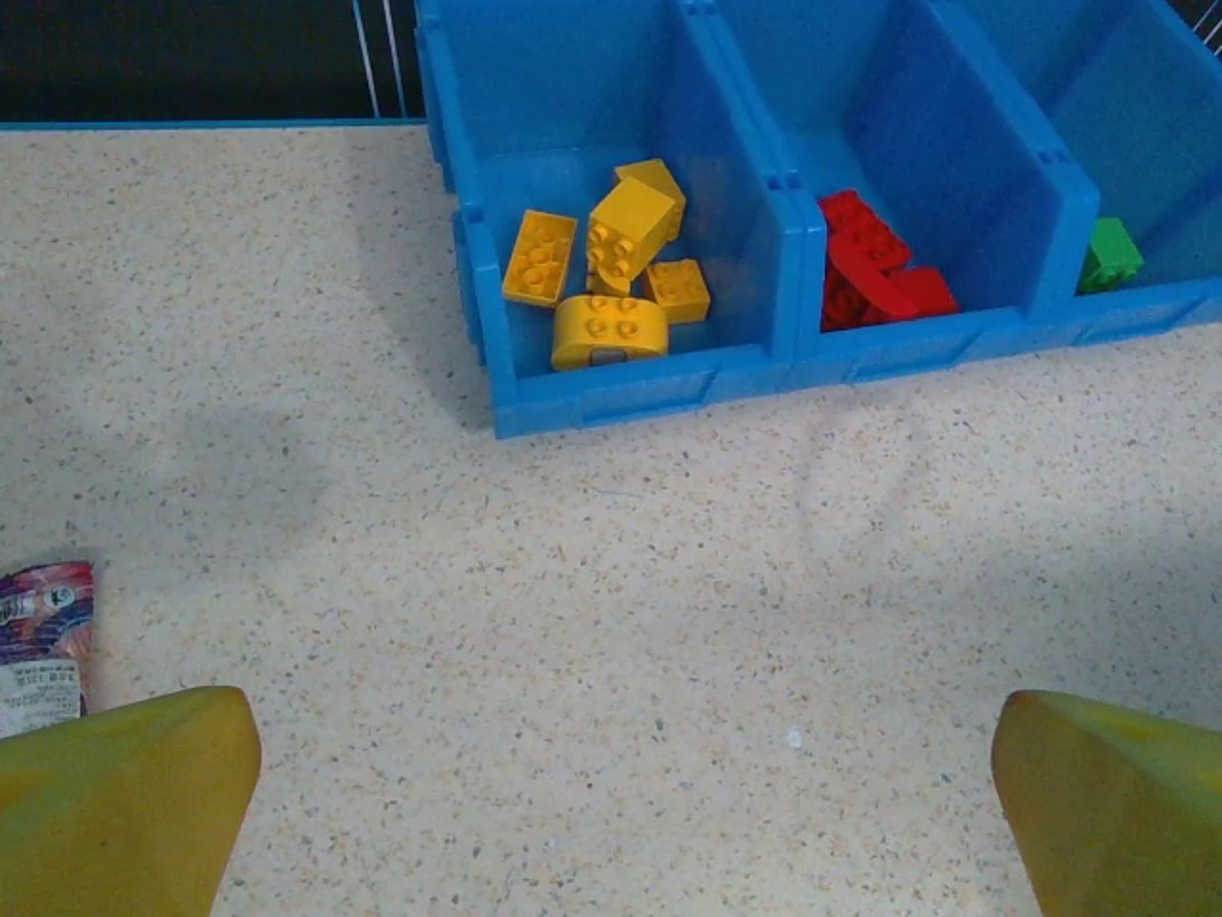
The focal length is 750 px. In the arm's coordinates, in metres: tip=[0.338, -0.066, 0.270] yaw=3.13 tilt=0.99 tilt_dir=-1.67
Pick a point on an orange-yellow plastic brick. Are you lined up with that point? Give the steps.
Orange-yellow plastic brick: at (537, 276)
Going straight down, the gripper lands at: (545, 827)
Error right in the image ~ -0.021 m
Error up in the image ~ 0.283 m
Image right, in the arm's axes = (cos(yaw), sin(yaw)) = (cos(3.13), sin(3.13)) = (-1.000, 0.012)
Image up, in the arm's axes = (-sin(yaw), cos(yaw)) = (-0.012, -1.000)
Move = error right * image right + error up * image up = -0.021 * (-1.000, 0.012) + 0.283 * (-0.012, -1.000) = (0.018, -0.283) m
New position = tip + move = (0.338, -0.066) + (0.018, -0.283) = (0.356, -0.349) m
Distance to move = sqrt(0.018**2 + (-0.283)**2) = 0.284 m
Lined up (within 0.02 m)? 0.284 >= 0.02, so no
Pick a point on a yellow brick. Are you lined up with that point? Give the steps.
Yellow brick: at (676, 285)
Going straight down, the gripper lands at: (545, 827)
Error right in the image ~ 0.060 m
Error up in the image ~ 0.285 m
Image right, in the arm's axes = (cos(yaw), sin(yaw)) = (cos(3.13), sin(3.13)) = (-1.000, 0.012)
Image up, in the arm's axes = (-sin(yaw), cos(yaw)) = (-0.012, -1.000)
Move = error right * image right + error up * image up = 0.060 * (-1.000, 0.012) + 0.285 * (-0.012, -1.000) = (-0.063, -0.284) m
New position = tip + move = (0.338, -0.066) + (-0.063, -0.284) = (0.275, -0.350) m
Distance to move = sqrt((-0.063)**2 + (-0.284)**2) = 0.291 m
Lined up (within 0.02 m)? 0.291 >= 0.02, so no
